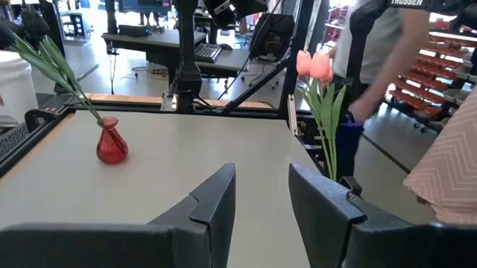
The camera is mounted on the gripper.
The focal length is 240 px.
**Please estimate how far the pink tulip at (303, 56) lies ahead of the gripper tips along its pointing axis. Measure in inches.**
14.8in

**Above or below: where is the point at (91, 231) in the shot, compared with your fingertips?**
below

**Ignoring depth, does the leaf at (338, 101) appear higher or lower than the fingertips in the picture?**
higher

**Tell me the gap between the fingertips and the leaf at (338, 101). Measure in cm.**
37.1cm

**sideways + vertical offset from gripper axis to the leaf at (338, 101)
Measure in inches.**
right: 6.5in, down: 1.3in

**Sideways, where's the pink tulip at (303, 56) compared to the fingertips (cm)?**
right: 10.6cm

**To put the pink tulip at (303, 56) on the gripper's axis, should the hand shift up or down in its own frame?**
up

